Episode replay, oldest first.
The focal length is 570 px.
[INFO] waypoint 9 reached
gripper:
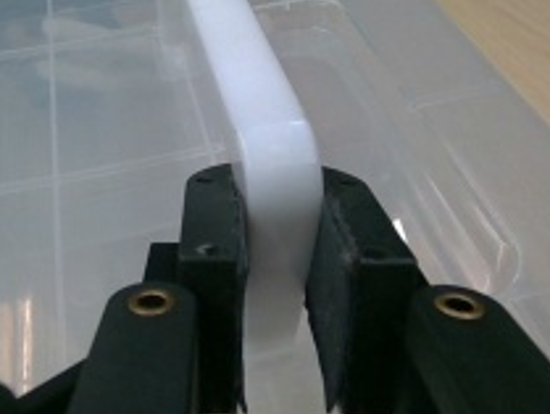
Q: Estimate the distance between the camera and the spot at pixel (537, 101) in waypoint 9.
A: 43.7 centimetres
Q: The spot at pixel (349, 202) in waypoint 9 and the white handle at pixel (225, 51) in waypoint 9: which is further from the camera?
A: The white handle at pixel (225, 51) in waypoint 9
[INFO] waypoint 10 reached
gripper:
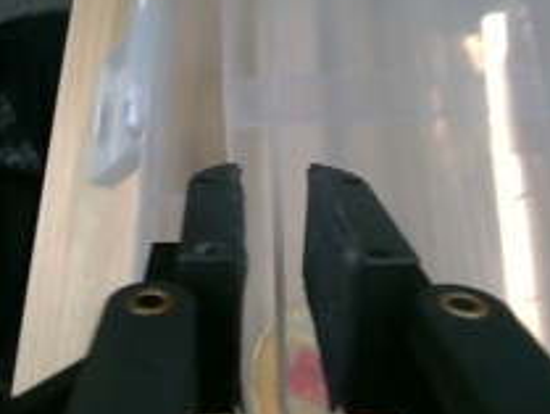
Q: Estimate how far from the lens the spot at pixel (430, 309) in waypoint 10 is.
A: 7.2 centimetres
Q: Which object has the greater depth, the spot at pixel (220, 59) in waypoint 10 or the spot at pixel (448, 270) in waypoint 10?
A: The spot at pixel (220, 59) in waypoint 10
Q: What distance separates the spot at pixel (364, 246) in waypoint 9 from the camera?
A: 8.0 centimetres
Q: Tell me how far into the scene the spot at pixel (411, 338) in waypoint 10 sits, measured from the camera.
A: 7.3 centimetres
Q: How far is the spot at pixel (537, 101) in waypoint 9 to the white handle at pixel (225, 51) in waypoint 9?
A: 38.1 centimetres
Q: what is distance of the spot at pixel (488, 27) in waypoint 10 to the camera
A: 28.2 centimetres
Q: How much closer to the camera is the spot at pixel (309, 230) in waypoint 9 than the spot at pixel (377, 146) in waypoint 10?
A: 16.8 centimetres
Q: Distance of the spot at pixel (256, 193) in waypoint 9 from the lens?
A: 9.1 centimetres
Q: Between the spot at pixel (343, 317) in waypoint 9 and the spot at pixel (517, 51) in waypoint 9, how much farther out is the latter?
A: 39.5 centimetres
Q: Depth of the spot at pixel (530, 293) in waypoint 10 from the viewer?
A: 25.5 centimetres
